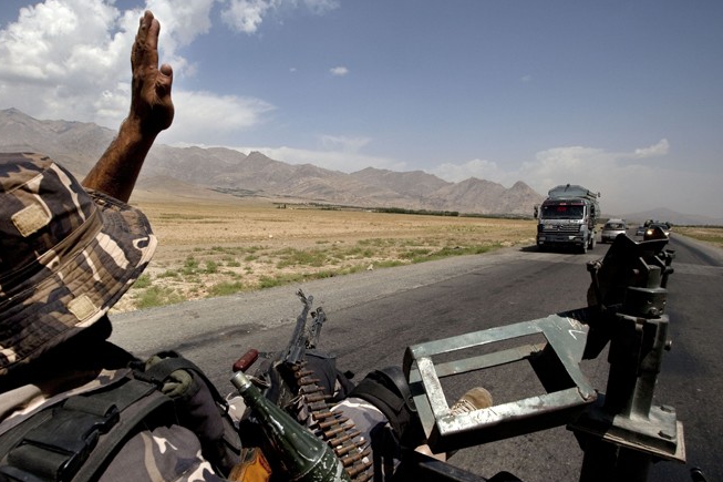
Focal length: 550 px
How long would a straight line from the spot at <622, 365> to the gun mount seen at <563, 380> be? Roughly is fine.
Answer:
4 inches.
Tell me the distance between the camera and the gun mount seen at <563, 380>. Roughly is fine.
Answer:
36 inches.
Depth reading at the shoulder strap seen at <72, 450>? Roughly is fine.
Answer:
28 inches.
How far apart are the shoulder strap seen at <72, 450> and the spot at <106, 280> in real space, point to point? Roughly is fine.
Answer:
12 inches.
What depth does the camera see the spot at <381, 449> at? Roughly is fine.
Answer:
52 inches.
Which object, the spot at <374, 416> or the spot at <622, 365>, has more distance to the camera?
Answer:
The spot at <374, 416>.
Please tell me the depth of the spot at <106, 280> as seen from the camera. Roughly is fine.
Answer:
37 inches.
